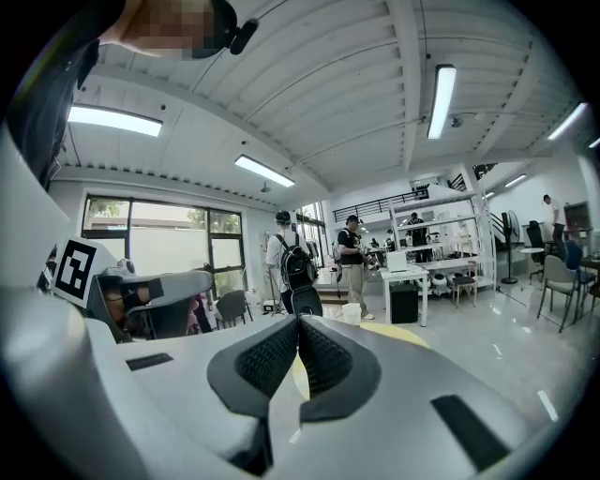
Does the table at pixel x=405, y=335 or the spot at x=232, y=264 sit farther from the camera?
the spot at x=232, y=264
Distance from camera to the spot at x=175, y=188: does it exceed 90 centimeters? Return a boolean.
true
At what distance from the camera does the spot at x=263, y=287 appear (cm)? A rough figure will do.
roughly 359 centimeters
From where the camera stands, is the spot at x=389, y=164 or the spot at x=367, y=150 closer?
the spot at x=367, y=150
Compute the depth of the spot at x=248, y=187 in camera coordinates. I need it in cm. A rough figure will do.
roughly 305 centimeters
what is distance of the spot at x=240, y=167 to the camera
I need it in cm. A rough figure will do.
roughly 228 centimeters
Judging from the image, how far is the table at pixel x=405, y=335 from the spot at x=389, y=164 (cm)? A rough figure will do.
roughly 338 centimeters
